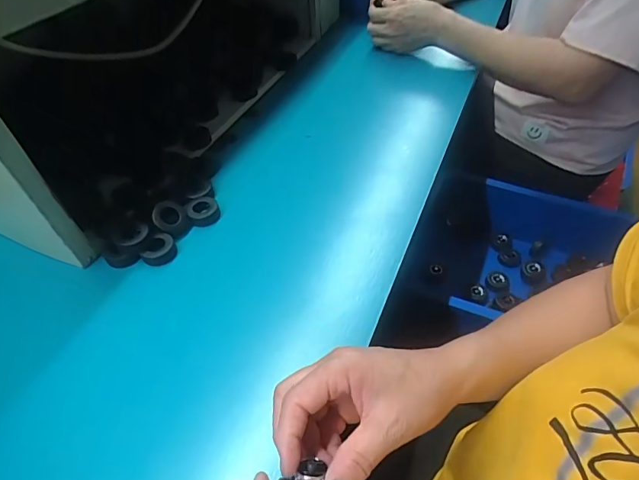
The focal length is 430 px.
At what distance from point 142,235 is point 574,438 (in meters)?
0.430

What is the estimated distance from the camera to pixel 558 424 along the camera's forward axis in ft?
0.745

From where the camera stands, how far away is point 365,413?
0.254m

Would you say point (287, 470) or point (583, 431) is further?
point (287, 470)

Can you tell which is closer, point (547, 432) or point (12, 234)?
point (547, 432)

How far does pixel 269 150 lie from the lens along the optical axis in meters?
0.707

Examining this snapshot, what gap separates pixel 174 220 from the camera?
494 mm

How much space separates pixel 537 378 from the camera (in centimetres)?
27.6

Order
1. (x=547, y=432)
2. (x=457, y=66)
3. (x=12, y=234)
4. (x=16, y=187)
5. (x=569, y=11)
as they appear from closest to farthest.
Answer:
(x=547, y=432) < (x=16, y=187) < (x=12, y=234) < (x=569, y=11) < (x=457, y=66)

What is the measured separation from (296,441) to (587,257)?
0.760 m

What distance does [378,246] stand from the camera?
0.795m

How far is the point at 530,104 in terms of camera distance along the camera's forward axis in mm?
780

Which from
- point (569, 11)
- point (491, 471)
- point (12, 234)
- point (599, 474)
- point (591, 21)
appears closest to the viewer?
point (599, 474)

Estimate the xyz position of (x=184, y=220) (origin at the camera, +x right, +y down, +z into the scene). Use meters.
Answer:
(-0.155, -0.021, 0.497)

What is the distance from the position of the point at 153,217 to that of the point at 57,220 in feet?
0.302

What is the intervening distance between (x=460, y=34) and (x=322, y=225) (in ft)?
1.303

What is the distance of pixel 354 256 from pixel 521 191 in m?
0.330

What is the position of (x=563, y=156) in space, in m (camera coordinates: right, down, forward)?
(0.441, -0.148, 0.784)

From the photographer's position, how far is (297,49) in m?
0.800

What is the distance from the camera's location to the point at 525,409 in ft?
0.861

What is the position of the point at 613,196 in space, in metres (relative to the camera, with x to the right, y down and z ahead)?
(0.738, -0.105, 1.082)

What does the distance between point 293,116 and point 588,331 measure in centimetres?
53.7

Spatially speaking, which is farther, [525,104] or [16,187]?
[525,104]
